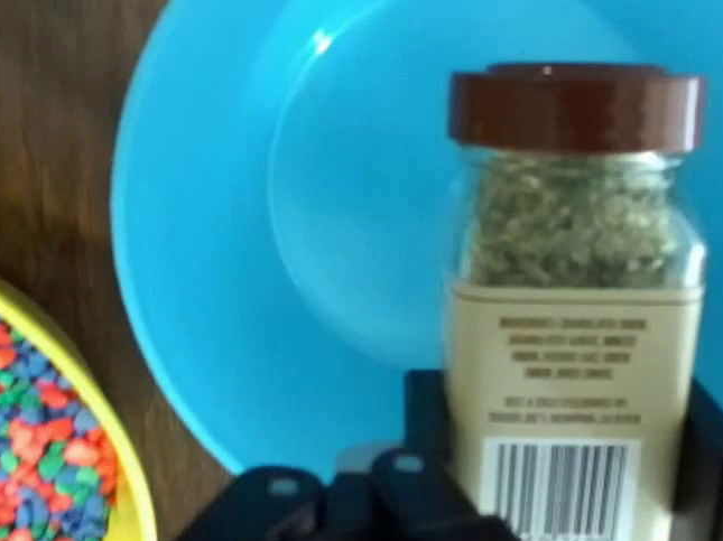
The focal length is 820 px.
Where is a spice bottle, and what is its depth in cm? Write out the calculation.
Position in the image: (576, 282)
Opposite edges: (448, 332), (696, 334)
Span in pixels = sqrt((696 - 448)**2 + (334 - 332)**2) = 248 px
Actual span ~ 4.1 cm
Distance from the camera = focal length * actual span / span in pixels = 820 * 4.1 / 248 = 13.6 cm
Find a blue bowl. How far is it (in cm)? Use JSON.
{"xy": [287, 159], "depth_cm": 23.8}
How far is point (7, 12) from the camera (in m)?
0.221
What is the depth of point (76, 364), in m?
0.195
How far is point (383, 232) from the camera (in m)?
0.250
